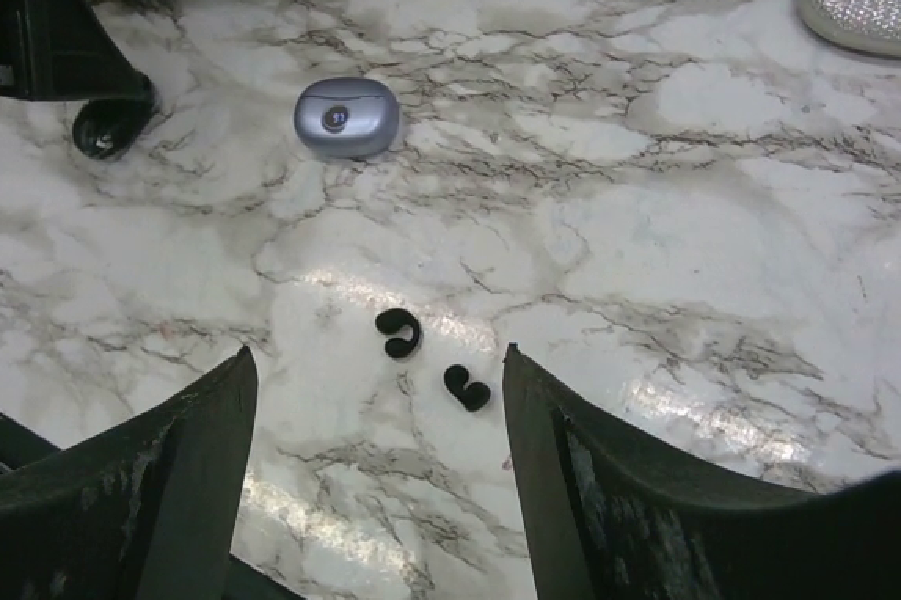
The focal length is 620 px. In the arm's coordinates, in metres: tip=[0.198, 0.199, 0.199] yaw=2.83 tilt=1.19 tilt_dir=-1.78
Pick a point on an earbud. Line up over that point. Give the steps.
Earbud: pixel (393, 319)
Going straight down, the gripper lands at: (477, 432)
Offset right in the picture ≈ -0.043 m
Offset up in the picture ≈ 0.061 m
Picture right, in the arm's axes = (cos(yaw), sin(yaw)) = (cos(2.83), sin(2.83)) = (-0.952, 0.307)
Picture up, in the arm's axes = (-sin(yaw), cos(yaw)) = (-0.307, -0.952)
Move = offset right * picture right + offset up * picture up = -0.043 * (-0.952, 0.307) + 0.061 * (-0.307, -0.952) = (0.022, -0.071) m
Target = tip + move = (0.198, 0.199) + (0.022, -0.071) = (0.220, 0.128) m
Distance to move = sqrt(0.022^2 + (-0.071)^2) = 0.074 m
Already lined up (within 0.02 m)? 0.074 >= 0.02, so no
